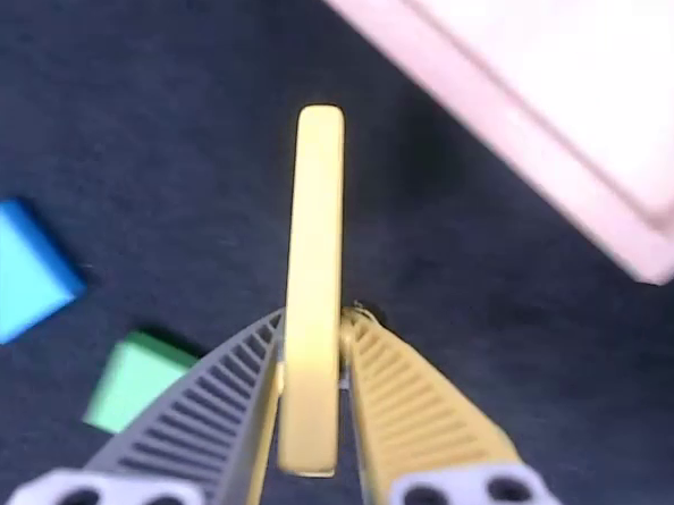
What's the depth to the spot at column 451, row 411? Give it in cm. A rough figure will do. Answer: 9cm
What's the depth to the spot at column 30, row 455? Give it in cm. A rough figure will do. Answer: 20cm
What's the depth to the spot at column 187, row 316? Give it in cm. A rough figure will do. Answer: 17cm
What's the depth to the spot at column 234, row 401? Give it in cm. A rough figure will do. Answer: 9cm
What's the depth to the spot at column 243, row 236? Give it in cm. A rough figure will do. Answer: 16cm
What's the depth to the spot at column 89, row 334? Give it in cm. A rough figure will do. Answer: 17cm
